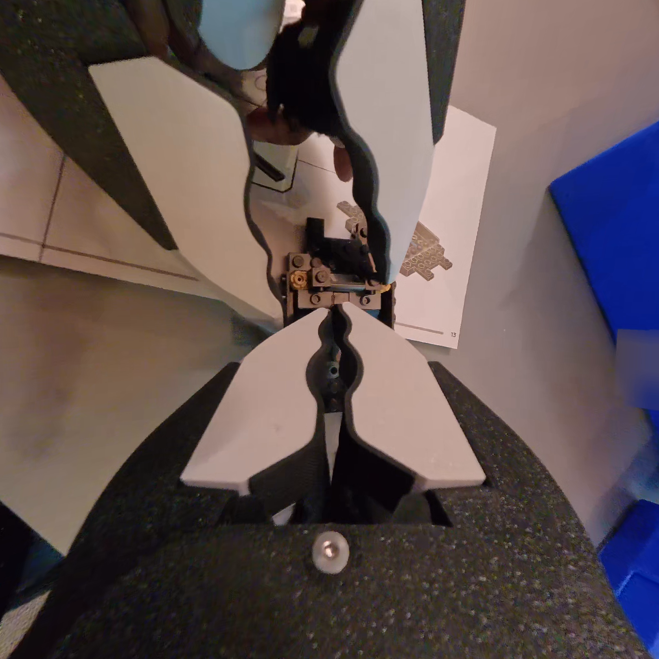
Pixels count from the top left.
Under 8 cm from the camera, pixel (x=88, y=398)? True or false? false
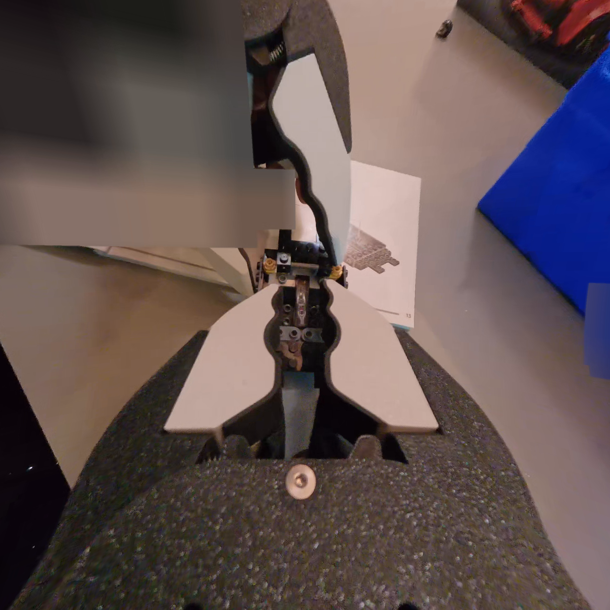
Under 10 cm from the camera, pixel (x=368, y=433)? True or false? true
